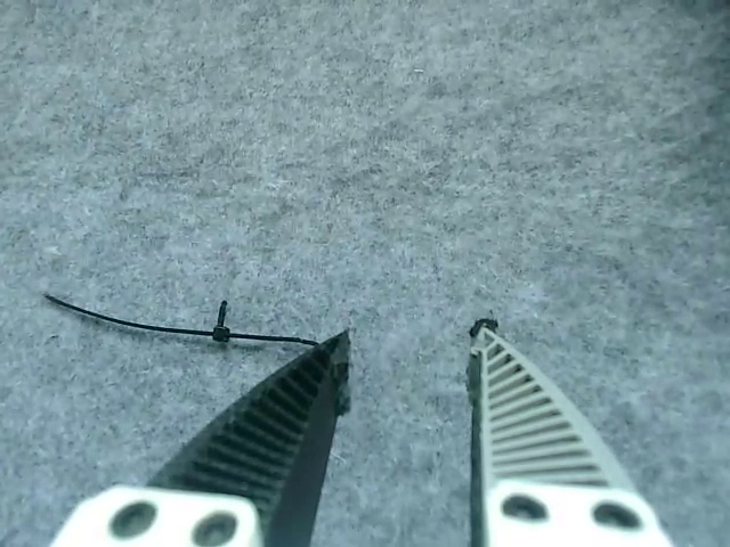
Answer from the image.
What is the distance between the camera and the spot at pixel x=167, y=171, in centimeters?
Close to 19.6 centimeters.
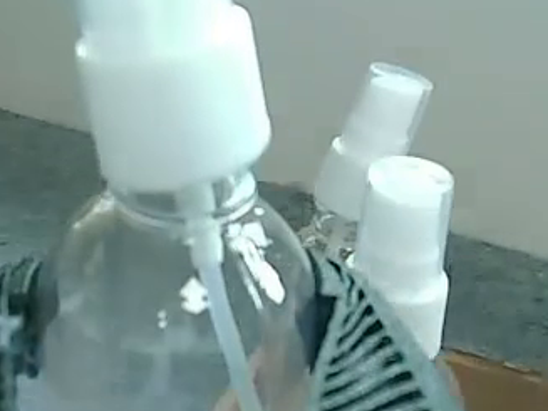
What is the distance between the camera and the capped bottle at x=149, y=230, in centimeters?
Close to 10.4 centimeters.
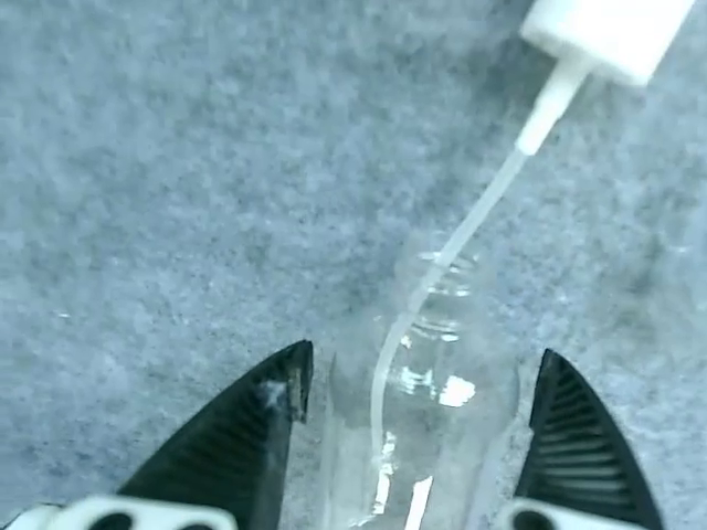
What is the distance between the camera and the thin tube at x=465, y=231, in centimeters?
Close to 11.4 centimeters.
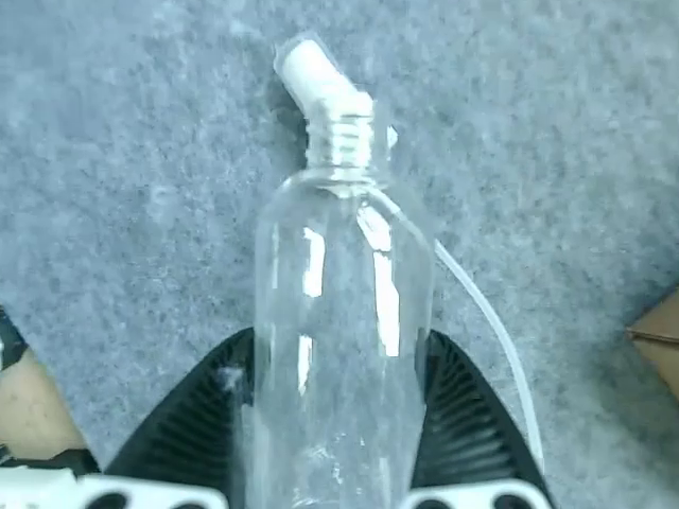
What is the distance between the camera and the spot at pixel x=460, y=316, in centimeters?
Close to 16.0 centimeters.
